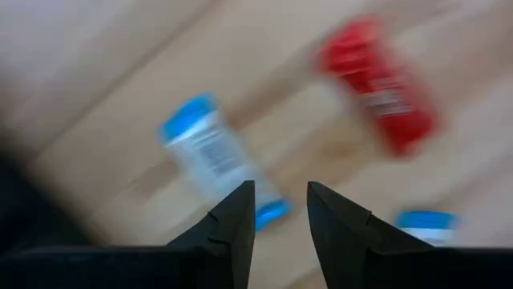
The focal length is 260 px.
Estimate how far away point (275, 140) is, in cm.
17.6
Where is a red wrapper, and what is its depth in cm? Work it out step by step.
Position in the image: (357, 59)
Opposite edges: (340, 31), (425, 135)
Size in the image = √((425 − 340)² + (135 − 31)²) = 134 px
Actual size ≈ 8.7 cm
Distance from the camera = focal length × actual size ÷ size in the image = 260 × 8.7 ÷ 134 = 16.9 cm
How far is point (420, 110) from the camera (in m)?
0.168
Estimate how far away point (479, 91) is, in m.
0.165
